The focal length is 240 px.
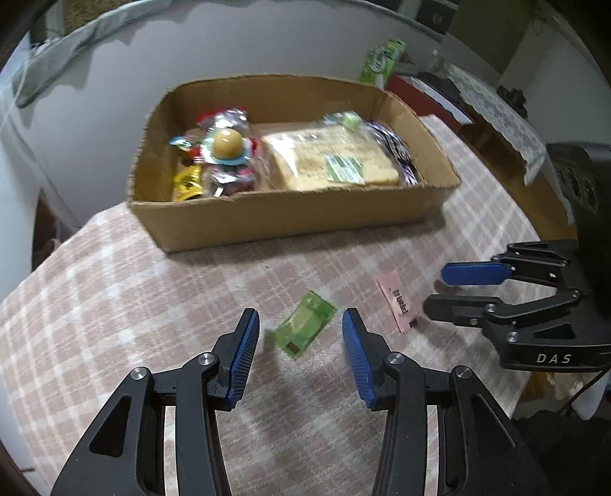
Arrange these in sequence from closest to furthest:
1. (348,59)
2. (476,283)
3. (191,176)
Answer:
1. (476,283)
2. (191,176)
3. (348,59)

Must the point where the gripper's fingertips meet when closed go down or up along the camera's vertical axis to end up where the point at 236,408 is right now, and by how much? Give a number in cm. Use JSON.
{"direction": "down", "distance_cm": 6.6}

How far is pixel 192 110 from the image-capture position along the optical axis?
0.20 metres

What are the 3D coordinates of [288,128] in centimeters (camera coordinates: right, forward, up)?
(-1.4, 24.2, 14.4)

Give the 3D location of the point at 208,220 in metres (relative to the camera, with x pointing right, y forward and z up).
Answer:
(-0.055, 0.132, 0.020)

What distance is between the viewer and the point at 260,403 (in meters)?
0.13

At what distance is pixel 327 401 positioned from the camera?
13.5 cm

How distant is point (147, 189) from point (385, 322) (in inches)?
7.84

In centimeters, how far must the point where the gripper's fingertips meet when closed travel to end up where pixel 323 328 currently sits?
3.5

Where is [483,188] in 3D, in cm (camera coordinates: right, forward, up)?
(28.6, 27.7, 10.3)

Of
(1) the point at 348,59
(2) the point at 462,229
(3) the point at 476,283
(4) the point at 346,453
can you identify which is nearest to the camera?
(4) the point at 346,453

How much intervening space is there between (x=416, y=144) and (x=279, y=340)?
9.10 inches

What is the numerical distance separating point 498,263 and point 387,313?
9.7 centimetres

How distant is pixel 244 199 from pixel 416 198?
12.5 cm

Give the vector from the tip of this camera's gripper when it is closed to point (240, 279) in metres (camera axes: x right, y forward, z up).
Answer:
(-0.043, 0.033, 0.016)

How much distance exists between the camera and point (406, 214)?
188 millimetres

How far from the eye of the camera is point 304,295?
165 millimetres

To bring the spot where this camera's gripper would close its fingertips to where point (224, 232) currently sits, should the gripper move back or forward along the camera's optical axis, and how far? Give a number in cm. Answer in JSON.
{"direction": "forward", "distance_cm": 2.1}

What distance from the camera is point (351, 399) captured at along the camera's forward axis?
0.450 feet

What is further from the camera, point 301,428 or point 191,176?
point 191,176

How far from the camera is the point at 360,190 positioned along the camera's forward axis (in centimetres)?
13.6

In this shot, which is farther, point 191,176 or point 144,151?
point 191,176

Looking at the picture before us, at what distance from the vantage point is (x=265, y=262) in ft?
0.57

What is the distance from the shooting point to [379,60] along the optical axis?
580 millimetres

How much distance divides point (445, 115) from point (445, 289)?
2.154 feet

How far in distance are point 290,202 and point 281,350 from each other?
95 millimetres

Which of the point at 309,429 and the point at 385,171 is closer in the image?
the point at 309,429
